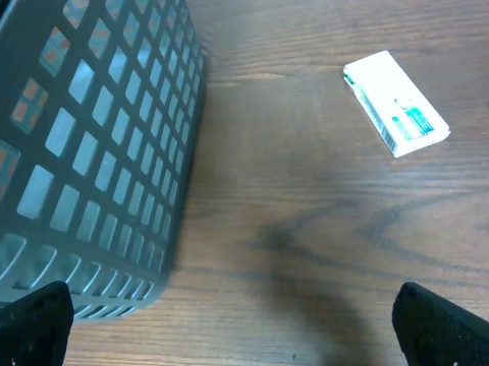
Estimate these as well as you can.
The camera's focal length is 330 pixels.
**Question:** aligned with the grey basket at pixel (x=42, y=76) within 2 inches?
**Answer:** no

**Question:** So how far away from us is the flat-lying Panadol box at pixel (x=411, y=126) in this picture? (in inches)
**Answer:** 12.7

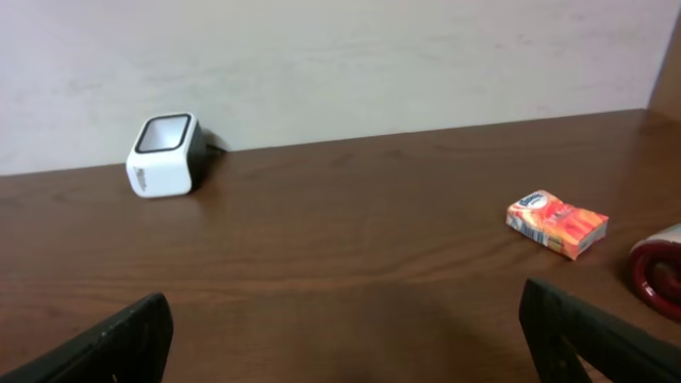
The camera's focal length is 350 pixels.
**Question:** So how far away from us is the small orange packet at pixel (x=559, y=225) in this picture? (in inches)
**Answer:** 13.1

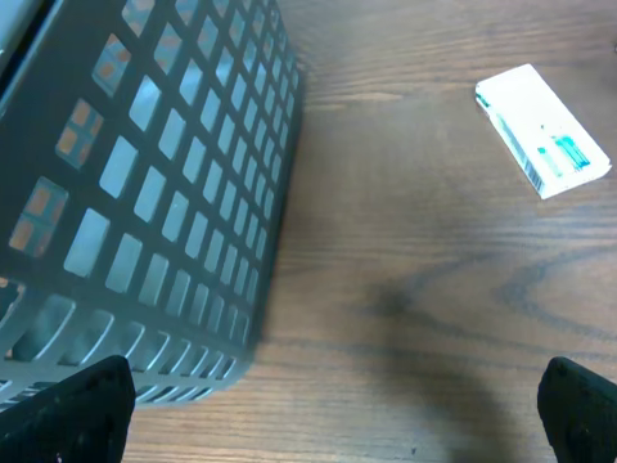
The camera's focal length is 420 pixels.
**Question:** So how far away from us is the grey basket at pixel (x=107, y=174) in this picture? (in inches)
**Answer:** 6.6

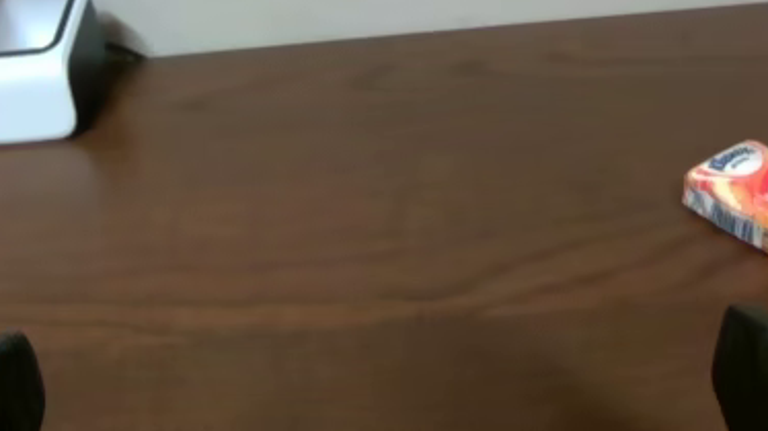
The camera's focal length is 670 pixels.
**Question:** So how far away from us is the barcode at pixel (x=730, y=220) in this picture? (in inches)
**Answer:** 13.9

